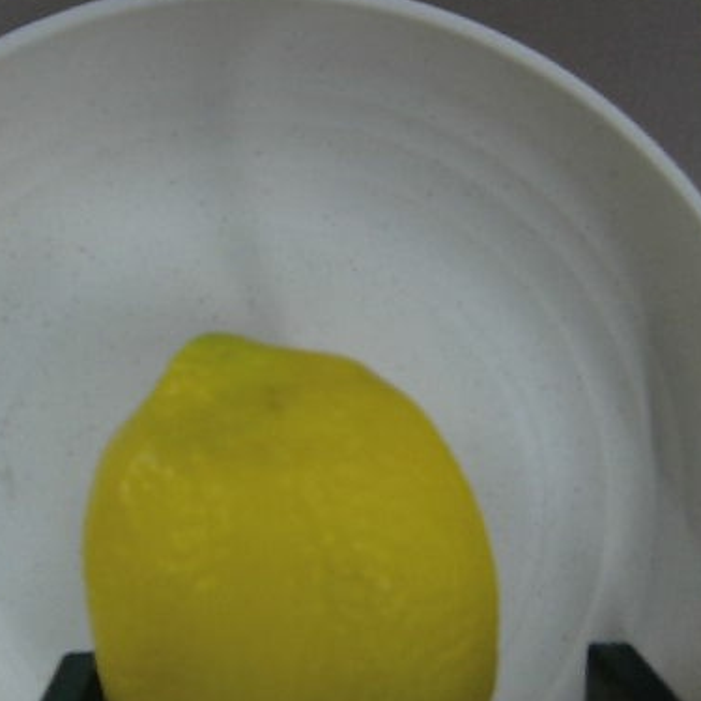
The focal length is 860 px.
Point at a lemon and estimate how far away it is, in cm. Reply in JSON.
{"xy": [288, 571], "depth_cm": 11.7}
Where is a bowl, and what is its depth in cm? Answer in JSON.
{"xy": [314, 165], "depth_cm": 16.6}
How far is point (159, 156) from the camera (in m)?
0.163
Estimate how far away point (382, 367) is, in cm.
17.3
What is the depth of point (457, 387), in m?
0.175
